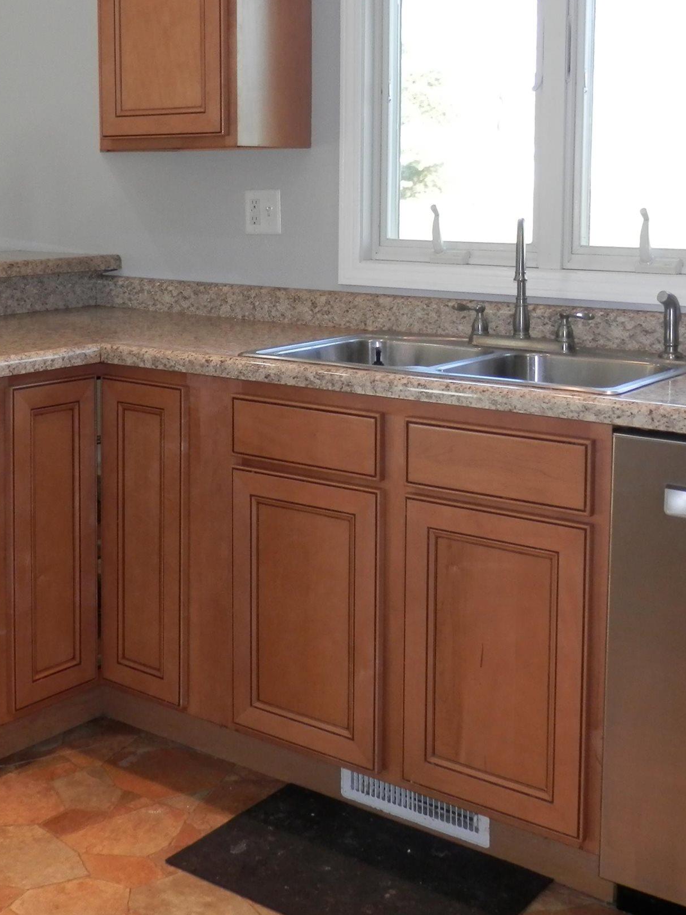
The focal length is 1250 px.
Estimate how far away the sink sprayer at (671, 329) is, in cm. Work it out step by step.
Edge pixels: (668, 292), (674, 359)
Physical size: about 13.9 cm
Size in pixels = sqrt((674 - 668)^2 + (359 - 292)^2) = 67 px
Distance = focal length * physical size / size in pixels = 1250 * 13.9 / 67 = 259.3 cm
